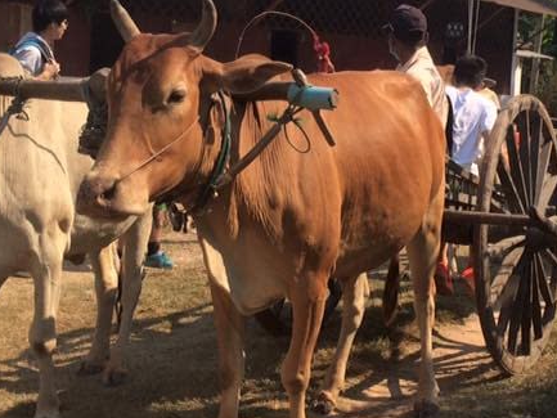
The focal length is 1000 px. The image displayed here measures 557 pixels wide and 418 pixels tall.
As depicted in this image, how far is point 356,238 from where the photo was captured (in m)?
4.55

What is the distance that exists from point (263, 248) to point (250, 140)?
0.43m

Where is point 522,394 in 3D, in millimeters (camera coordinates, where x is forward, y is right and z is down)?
(5137, 1259, 954)

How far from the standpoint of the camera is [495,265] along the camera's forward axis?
17.5ft

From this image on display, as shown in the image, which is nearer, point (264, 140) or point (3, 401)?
point (264, 140)

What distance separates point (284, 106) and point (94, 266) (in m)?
2.01

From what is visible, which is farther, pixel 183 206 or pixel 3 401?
pixel 3 401

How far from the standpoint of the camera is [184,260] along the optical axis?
29.9 feet

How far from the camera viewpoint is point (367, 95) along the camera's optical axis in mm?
4863

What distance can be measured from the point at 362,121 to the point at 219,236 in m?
1.06

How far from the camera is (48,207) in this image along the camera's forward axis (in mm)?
4827

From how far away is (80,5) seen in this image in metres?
15.1

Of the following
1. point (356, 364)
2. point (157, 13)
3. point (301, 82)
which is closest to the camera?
point (301, 82)

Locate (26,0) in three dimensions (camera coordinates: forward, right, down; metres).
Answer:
(14.43, -3.56, -2.97)

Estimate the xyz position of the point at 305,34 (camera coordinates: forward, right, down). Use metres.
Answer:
(17.59, 0.48, -3.10)

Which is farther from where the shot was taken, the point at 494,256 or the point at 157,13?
the point at 157,13

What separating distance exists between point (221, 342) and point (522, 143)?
8.57 feet

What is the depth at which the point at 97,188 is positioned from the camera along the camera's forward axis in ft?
10.7

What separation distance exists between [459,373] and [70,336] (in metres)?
2.57

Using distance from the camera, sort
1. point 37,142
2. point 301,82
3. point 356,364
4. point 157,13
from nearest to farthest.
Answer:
point 301,82 → point 37,142 → point 356,364 → point 157,13

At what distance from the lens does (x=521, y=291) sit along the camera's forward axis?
18.8 feet

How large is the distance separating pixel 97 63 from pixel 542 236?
460 inches

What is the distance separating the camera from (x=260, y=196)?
3917 millimetres
